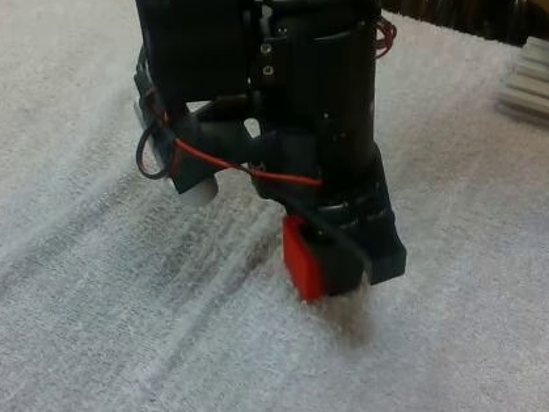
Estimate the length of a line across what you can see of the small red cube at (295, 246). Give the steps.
Actual span: about 5.7 cm
Opposite edges: (284, 216), (315, 299)
Apparent span = sqrt((315 - 284)^2 + (299 - 216)^2) = 89 px
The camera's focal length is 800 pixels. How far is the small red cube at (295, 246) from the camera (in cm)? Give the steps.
Depth = focal length * actual span / apparent span = 800 * 5.7 / 89 = 51.2 cm
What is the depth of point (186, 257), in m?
0.542
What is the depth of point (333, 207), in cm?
42.3
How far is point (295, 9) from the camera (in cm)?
34.5
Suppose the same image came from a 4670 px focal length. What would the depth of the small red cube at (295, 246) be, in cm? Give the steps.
Depth = focal length * actual span / apparent span = 4670 * 5.7 / 89 = 299.1 cm
